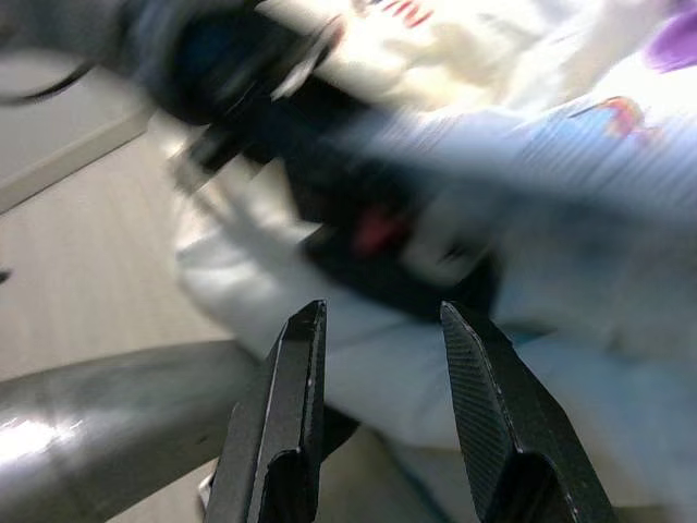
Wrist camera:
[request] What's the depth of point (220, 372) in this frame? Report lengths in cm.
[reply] 33.3 centimeters
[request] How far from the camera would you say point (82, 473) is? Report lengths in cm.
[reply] 26.4 centimeters
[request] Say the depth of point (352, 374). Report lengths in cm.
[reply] 21.4 centimeters
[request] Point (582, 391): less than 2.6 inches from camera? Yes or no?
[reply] no
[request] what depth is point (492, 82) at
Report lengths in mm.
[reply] 256 millimeters
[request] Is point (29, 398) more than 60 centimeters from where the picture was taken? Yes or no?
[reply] no
